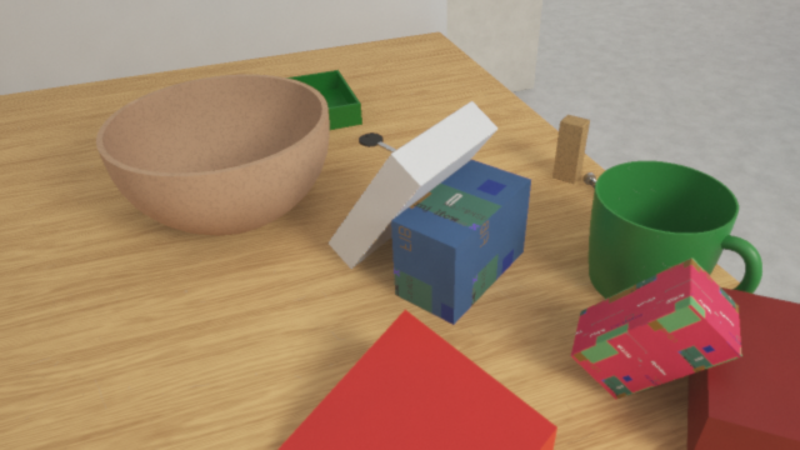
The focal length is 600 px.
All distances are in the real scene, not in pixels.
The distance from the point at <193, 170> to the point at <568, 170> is 0.360 meters.
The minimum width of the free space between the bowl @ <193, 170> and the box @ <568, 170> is 0.207 meters.
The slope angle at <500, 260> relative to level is 90 deg.
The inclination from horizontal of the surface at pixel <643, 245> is 88 deg.
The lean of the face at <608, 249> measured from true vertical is 4 deg.
